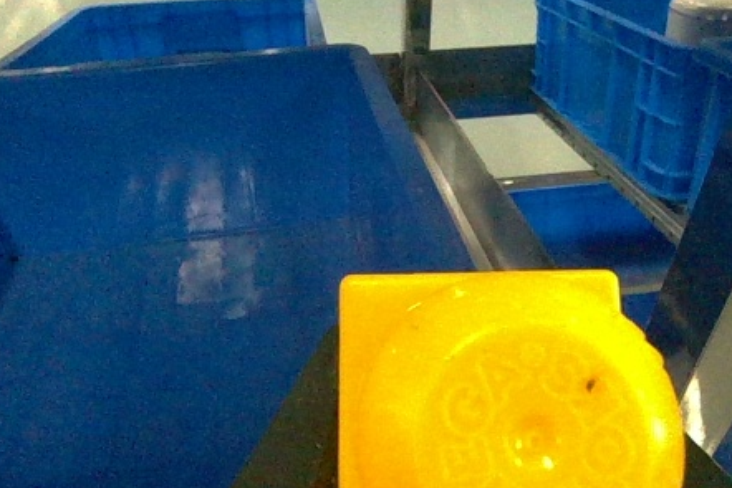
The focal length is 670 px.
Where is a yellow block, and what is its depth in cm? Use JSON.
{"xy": [507, 430], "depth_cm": 6.1}
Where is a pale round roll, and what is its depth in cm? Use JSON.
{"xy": [716, 15], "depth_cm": 83.2}
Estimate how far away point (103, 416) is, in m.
0.452
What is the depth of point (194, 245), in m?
0.603
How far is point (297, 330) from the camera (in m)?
0.515
